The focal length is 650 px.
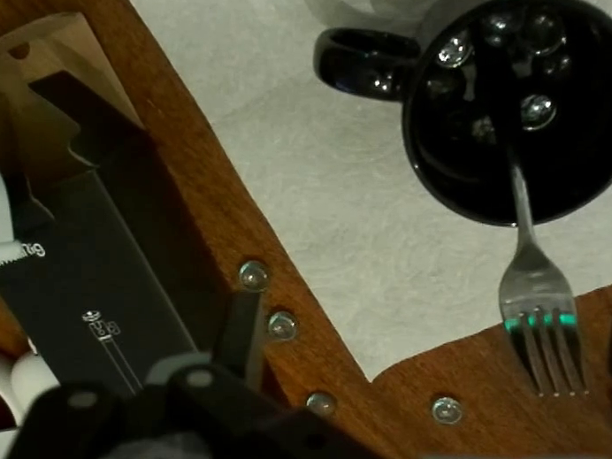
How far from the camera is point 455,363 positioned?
0.379m

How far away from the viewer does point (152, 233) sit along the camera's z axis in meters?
0.317

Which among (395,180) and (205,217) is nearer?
(395,180)

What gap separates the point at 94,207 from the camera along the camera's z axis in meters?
0.295

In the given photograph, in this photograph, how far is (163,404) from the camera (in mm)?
112

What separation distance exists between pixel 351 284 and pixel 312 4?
0.150 meters

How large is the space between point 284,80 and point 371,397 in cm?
19.9

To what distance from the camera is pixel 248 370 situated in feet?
0.414

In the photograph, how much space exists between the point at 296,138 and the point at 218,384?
0.235m

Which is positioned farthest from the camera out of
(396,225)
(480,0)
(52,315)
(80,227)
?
(396,225)

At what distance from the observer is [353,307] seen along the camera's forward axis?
1.214 feet

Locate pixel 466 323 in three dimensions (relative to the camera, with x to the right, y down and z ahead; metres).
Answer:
(0.091, 0.053, 0.366)

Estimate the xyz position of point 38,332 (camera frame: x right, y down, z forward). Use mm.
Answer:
(-135, 52, 328)

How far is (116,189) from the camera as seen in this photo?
0.299m

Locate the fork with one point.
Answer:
(534, 284)

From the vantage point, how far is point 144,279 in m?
0.308

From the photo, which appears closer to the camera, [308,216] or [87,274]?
[87,274]

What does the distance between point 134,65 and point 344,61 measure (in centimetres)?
13.7
